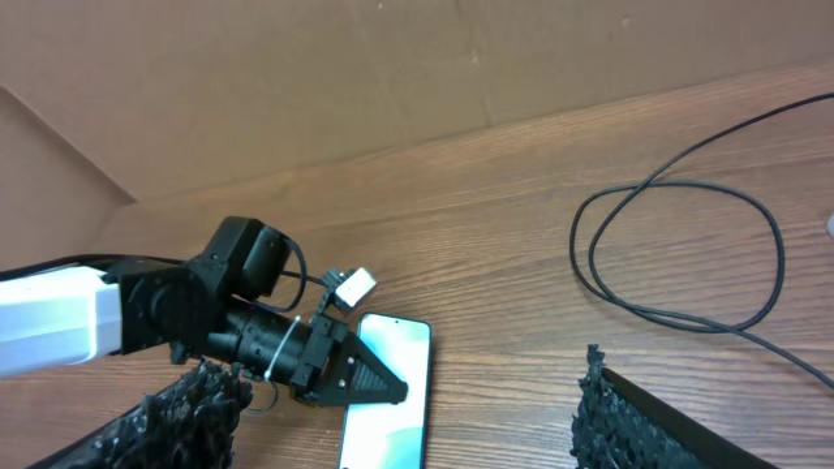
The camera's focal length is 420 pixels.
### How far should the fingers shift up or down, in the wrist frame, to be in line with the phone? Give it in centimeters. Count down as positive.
25.7

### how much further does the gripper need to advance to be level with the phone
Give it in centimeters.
20.7

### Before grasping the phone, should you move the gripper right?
no

